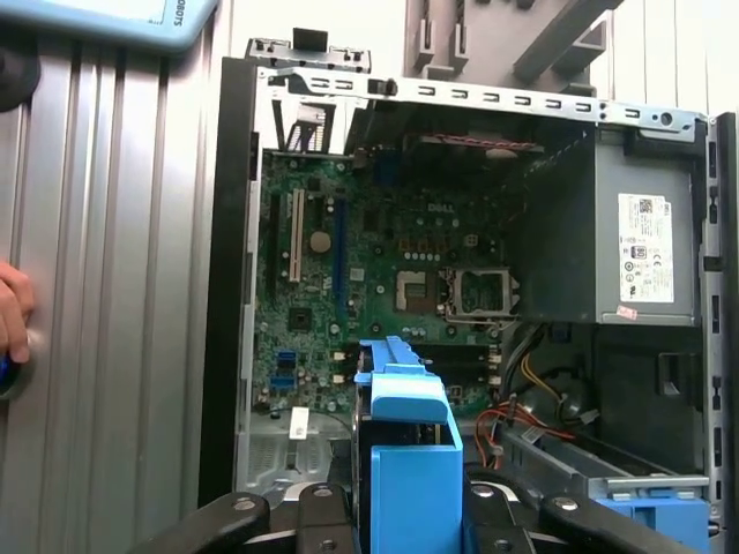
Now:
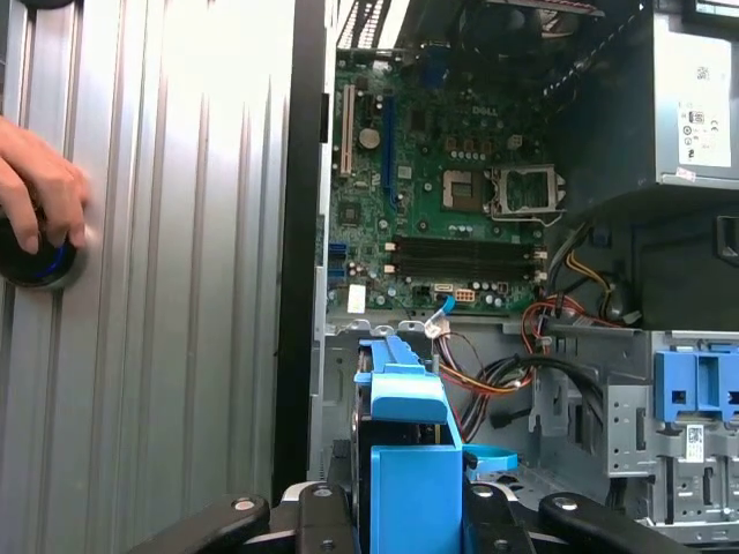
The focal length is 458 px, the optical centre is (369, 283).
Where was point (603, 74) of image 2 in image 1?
[553, 188]
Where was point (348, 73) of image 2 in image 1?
[299, 173]
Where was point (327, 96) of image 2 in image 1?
[249, 256]
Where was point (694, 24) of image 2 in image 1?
[637, 157]
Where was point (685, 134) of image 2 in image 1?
[626, 270]
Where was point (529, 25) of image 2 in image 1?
[471, 153]
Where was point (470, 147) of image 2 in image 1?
[424, 246]
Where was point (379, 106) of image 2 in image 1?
[330, 209]
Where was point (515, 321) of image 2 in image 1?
[469, 421]
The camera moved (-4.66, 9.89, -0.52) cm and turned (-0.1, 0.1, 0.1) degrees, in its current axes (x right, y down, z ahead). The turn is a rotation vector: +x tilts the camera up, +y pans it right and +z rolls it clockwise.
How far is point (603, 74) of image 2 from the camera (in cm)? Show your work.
Same point in image 1: (553, 188)
Lens distortion: small
Corrected for the turn = (553, 188) rotated by (0.1, -0.1, -0.1) degrees = (552, 187)
Disparity in y = 187 − 74 = 113 px
Pixels from centre = 187 − 283 = -96 px
Depth = (focal length × move down − pixels from centre × move ahead) ÷ disparity = (458 × 9.89 − (-96) × (-0.52)) ÷ 113 = (4529.62 − 49.92) ÷ 113 = 4479.7 ÷ 113 = 39.6 cm
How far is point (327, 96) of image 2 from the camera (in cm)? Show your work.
Same point in image 1: (249, 256)
Lens distortion: small
Corrected for the turn = (249, 256) rotated by (0.1, -0.1, -0.1) degrees = (248, 255)
Disparity in y = 255 − 96 = 159 px
Pixels from centre = 255 − 283 = -28 px
Depth = (focal length × move down − pixels from centre × move ahead) ÷ disparity = (458 × 9.89 − (-28) × (-0.52)) ÷ 159 = (4529.62 − 14.56) ÷ 159 = 4515.06 ÷ 159 = 28.4 cm
